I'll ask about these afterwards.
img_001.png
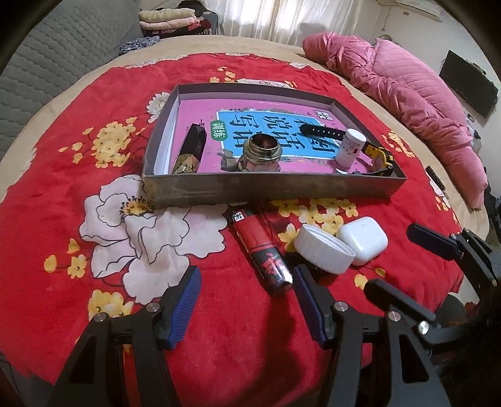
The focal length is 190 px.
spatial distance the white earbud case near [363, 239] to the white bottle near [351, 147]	11.2 centimetres
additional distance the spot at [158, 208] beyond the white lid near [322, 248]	2.6 centimetres
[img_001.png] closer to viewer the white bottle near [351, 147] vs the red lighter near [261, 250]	The red lighter
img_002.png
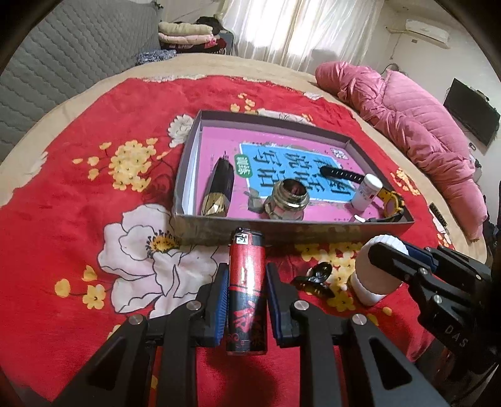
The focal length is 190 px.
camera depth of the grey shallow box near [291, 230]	16.3 centimetres
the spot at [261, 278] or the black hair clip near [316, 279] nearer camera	The spot at [261, 278]
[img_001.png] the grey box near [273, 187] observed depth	16.4 centimetres
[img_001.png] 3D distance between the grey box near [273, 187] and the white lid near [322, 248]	6.7 centimetres
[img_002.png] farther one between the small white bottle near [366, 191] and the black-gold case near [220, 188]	The small white bottle
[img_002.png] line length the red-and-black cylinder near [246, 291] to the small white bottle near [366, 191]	19.8 centimetres
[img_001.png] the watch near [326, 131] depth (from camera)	23.5 centimetres
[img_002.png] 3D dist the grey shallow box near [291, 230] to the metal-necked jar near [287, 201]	2.8 centimetres
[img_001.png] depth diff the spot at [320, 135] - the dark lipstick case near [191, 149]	7.9 centimetres
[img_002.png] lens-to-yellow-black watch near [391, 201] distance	21.8 centimetres
